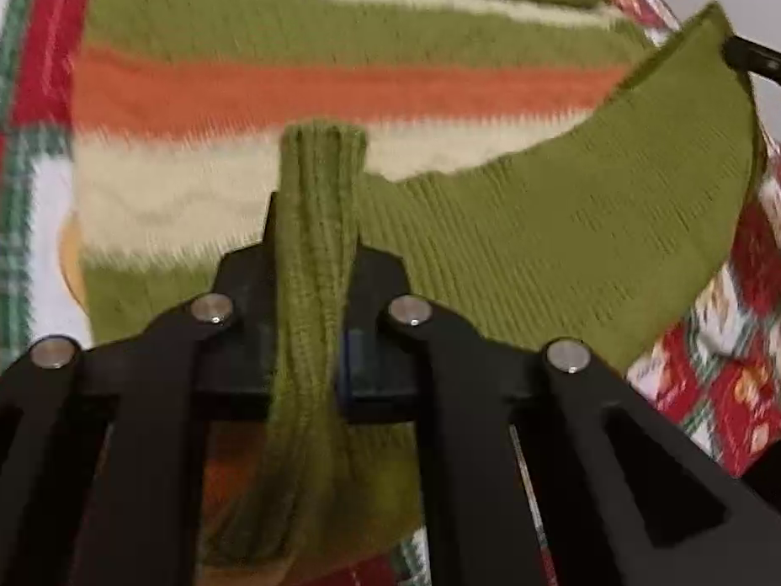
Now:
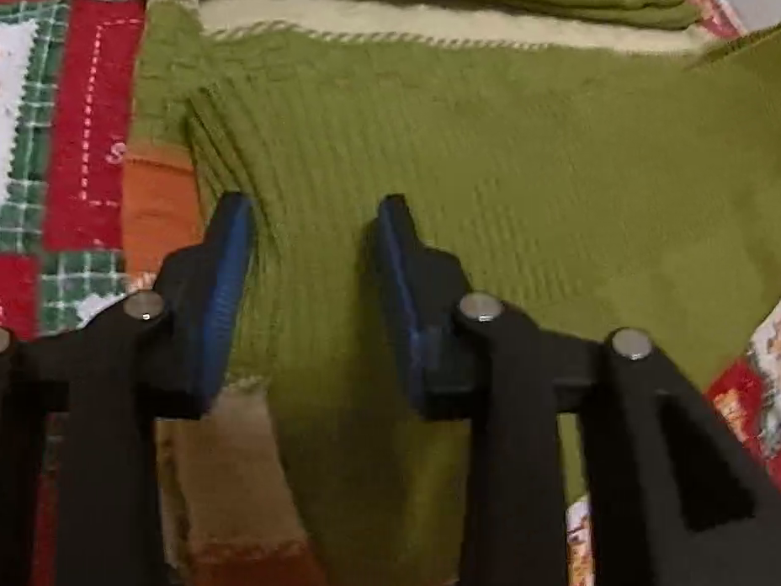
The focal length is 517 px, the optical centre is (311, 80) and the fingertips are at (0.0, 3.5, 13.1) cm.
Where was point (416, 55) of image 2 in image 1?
[314, 6]
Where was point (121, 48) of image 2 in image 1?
out of view
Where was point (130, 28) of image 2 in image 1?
out of view
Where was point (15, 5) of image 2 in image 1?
out of view
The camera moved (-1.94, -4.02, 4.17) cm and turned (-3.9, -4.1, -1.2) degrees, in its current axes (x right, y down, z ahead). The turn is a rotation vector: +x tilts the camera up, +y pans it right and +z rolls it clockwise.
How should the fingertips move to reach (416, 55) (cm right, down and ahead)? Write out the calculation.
Same point in image 1: (314, 6)
Lens distortion: small
Corrected for the turn = (314, 6) rotated by (3.9, 4.1, 1.2) degrees = (353, -30)
Disparity in y = -30 - 55 = -85 px
Pixels from centre = -30 - 80 = -110 px
Depth = (focal length × move down - pixels from centre × move ahead) / disparity = (517 × (-4.02) - (-110) × 4.17) / (-85) = (-2078.34 - (-458.7)) / (-85) = -1619.64 / (-85) = 19.1 cm
Right of the camera = (x - centre x) × depth / focal length = (416 - 311) × 19.1 / 517 = 3.9 cm
Down from the camera = (y - centre y) × depth / focal length = (55 - 80) × 19.1 / 517 = -0.9 cm
Offset = (right, down, depth) - fingertips = (3.9, -0.9, 19.1) - (0.0, 3.5, 13.1) = (3.9, -4.4, 6.0) cm
If I closed now, would that point be between the fingertips? no
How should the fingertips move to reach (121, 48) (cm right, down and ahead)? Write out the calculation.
Same point in image 1: out of view, so can't triangulate
Estimated depth ≈ 16.1 cm
Right of the camera ≈ -6.2 cm
Down from the camera ≈ -1.0 cm
Offset = (right, down, depth) - fingertips = (-6.2, -1.0, 16.1) - (0.0, 3.5, 13.1) = (-6.2, -4.5, 3.0) cm
If I closed now, would that point be between the fingertips? no
